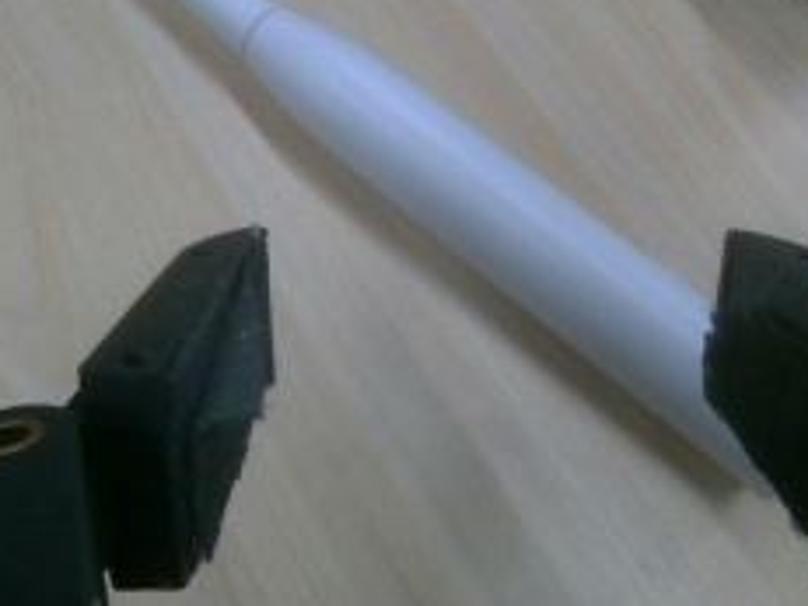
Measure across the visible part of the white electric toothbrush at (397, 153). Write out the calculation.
True size ≈ 2.5 cm
Edges: (371, 188), (438, 103)
Apparent size = √((438 − 371)² + (188 − 103)²) = 108 px
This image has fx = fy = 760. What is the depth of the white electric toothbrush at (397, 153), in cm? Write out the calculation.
Depth = focal length × true size ÷ apparent size = 760 × 2.5 ÷ 108 = 17.6 cm
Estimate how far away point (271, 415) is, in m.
0.157
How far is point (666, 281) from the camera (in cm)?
16.2
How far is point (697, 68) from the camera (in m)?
0.211
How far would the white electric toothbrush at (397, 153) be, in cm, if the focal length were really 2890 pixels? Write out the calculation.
Depth = focal length × true size ÷ apparent size = 2890 × 2.5 ÷ 108 = 66.9 cm
